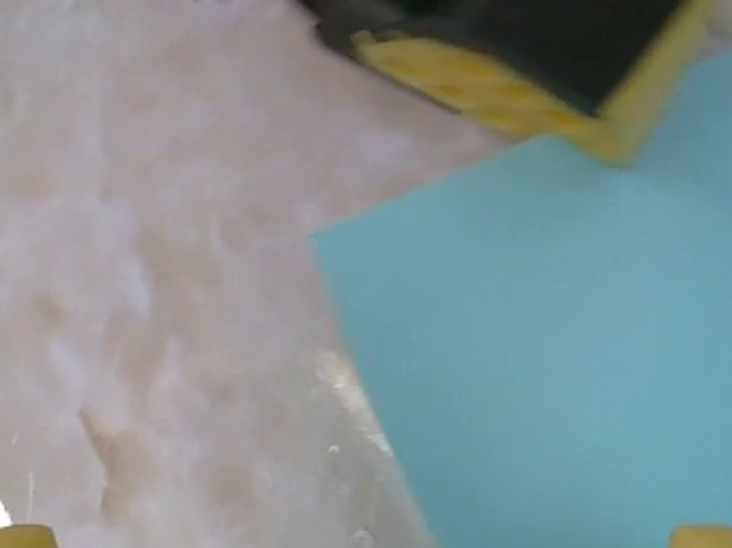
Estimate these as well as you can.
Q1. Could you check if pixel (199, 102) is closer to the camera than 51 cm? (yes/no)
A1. Yes

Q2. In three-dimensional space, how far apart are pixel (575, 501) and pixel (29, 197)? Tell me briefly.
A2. About 15.5 cm apart.

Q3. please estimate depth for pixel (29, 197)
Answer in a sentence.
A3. It's 22.2 cm away.

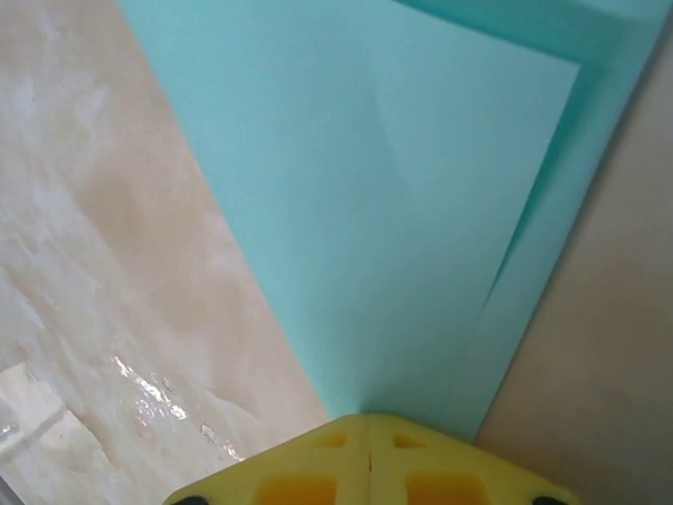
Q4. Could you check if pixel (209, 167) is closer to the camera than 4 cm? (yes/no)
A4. No

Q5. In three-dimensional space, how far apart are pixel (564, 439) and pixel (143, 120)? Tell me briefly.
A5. About 9.5 cm apart.

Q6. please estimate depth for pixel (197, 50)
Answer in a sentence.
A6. It's 9.0 cm away.

